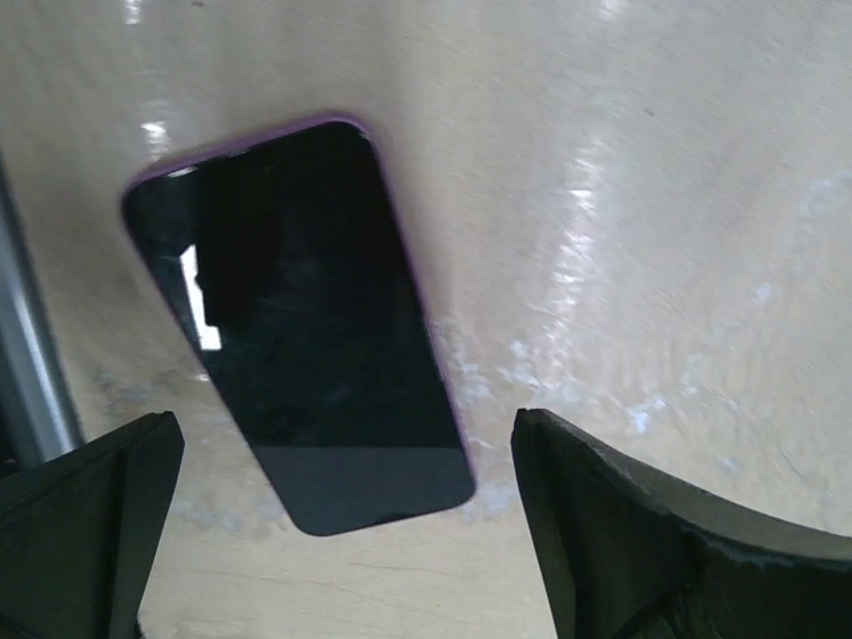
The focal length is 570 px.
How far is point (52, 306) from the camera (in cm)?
17.4
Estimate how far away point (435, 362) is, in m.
0.18
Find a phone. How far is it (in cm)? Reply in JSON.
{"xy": [262, 226], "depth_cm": 15.6}
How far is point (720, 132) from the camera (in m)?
0.15
